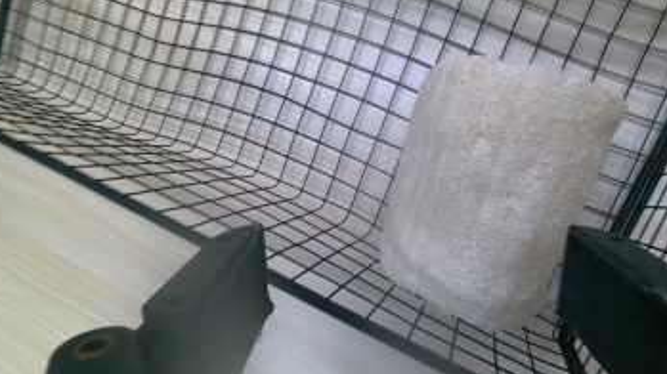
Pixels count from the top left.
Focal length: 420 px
Is the width of the loofah-like sponge above 2 centimeters?
A: Yes
B: No
A
Which of the loofah-like sponge and the basket is at the front, depth-wise?
A: the basket
B: the loofah-like sponge
B
